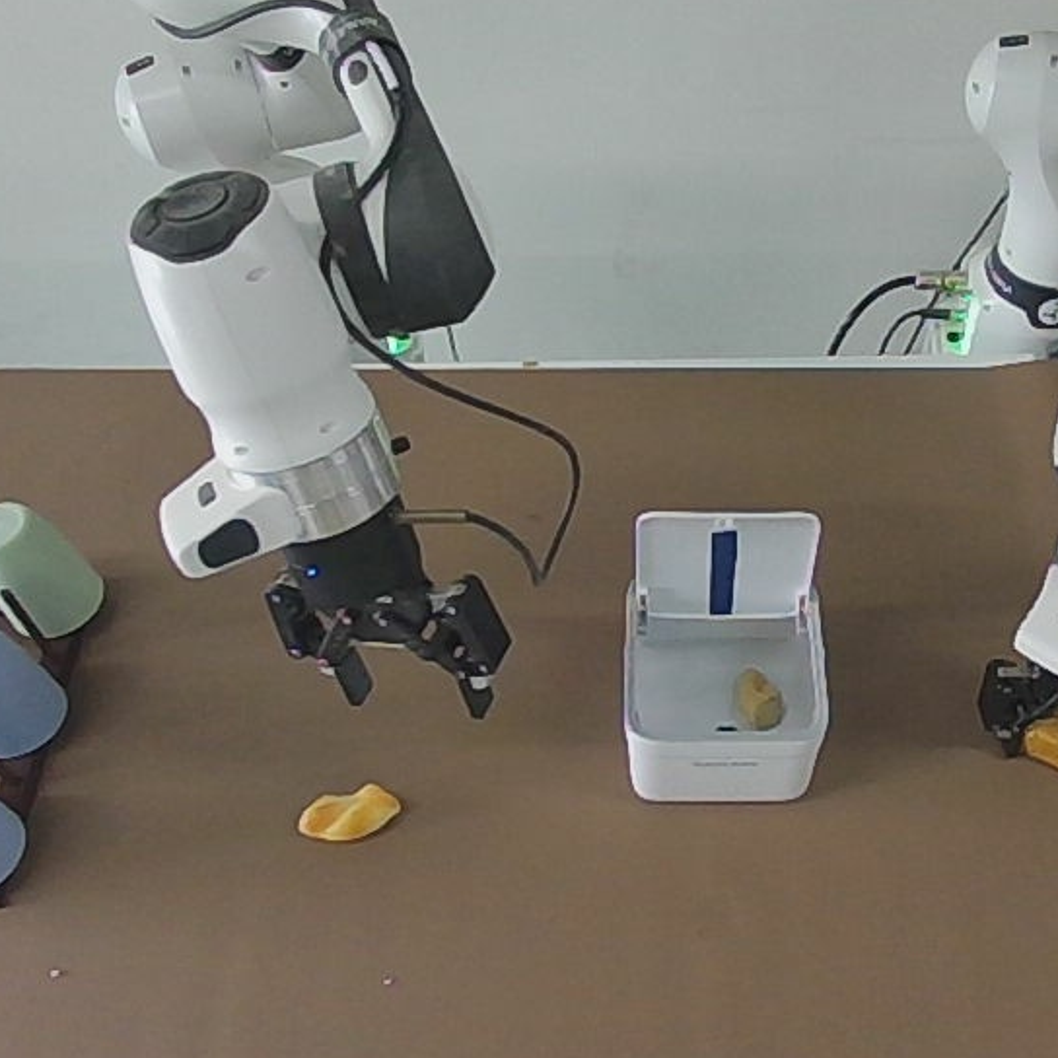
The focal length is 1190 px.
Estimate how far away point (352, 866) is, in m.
0.919
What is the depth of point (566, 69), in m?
1.643
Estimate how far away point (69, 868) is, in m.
0.913
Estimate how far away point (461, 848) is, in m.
0.928
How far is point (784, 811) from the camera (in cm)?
95.0
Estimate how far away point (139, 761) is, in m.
0.967
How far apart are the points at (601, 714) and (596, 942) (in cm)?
19.4
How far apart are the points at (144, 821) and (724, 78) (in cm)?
125.9
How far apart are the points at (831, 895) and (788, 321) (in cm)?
132.4
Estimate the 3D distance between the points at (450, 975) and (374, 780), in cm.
17.5
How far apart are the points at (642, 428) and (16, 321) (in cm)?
132.0
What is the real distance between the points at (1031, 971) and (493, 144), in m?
1.378
